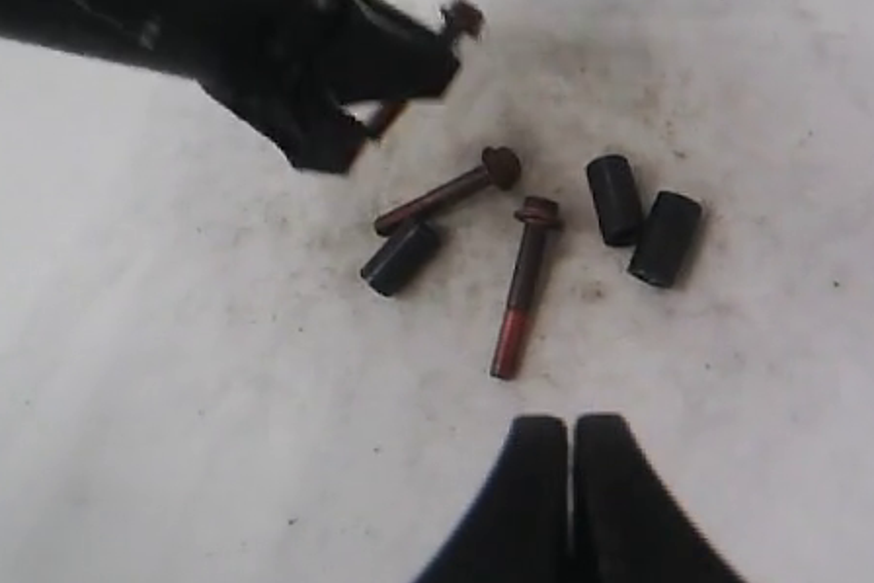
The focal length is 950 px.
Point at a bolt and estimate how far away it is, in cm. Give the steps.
Location: (539, 213)
Opposite edges: (513, 377), (541, 198)
Size in pixels = √((541 − 513)² + (377 − 198)²) = 181 px
True size ≈ 7.2 cm
Depth = focal length × true size / size in pixels = 950 × 7.2 / 181 = 37.8 cm
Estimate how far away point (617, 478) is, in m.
0.098
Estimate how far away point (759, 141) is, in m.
0.367
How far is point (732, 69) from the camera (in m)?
0.384
